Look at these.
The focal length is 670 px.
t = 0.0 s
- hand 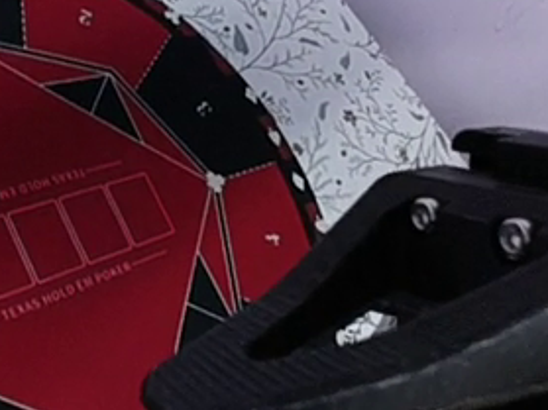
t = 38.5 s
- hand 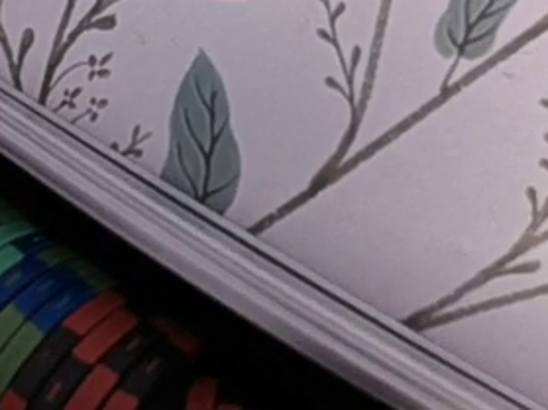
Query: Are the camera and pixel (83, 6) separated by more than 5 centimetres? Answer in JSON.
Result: {"value": true}
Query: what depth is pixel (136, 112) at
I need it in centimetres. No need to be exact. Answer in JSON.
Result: {"value_cm": 12}
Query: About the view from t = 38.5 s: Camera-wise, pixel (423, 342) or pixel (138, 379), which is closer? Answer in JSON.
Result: {"value": "pixel (138, 379)"}
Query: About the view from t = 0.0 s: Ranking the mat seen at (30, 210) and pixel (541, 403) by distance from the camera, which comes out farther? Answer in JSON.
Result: {"value": "mat seen at (30, 210)"}
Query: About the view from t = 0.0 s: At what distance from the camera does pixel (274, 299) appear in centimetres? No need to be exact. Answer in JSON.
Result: {"value_cm": 11}
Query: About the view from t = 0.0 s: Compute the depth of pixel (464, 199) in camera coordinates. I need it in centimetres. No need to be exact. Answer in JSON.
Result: {"value_cm": 12}
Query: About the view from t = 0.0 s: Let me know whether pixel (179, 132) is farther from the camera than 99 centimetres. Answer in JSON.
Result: {"value": false}
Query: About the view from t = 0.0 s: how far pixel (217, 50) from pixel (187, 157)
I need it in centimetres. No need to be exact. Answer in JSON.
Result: {"value_cm": 13}
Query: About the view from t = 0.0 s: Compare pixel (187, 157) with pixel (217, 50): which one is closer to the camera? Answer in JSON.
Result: {"value": "pixel (187, 157)"}
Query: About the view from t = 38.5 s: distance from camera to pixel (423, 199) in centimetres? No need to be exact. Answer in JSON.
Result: {"value_cm": 11}
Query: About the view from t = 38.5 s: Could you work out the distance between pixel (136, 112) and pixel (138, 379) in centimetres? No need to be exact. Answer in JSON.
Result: {"value_cm": 5}
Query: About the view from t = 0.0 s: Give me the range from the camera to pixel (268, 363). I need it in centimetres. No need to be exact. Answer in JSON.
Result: {"value_cm": 9}
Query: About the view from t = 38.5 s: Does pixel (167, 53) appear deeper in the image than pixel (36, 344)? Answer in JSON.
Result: {"value": true}
